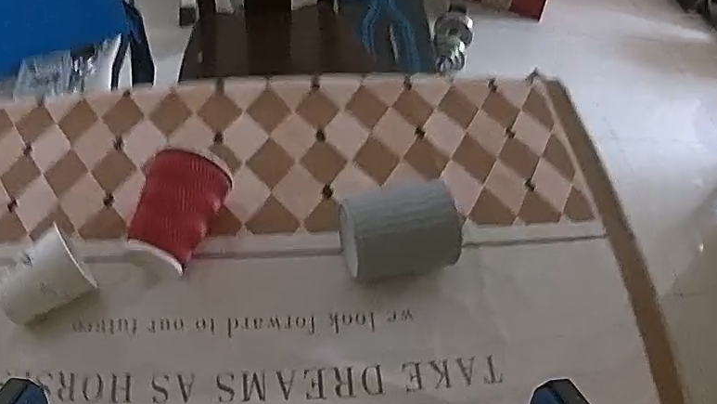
In the image, the grey ribbed cup located at [409, 228] is, relative to the white paper cup located at [48, 278], on the right.
With respect to the white paper cup located at [48, 278], the red cup located at [187, 186] is positioned to the right in the frame.
Sliding the red cup located at [187, 186] over to the white paper cup located at [48, 278] would move it in the image in this vertical direction: down.
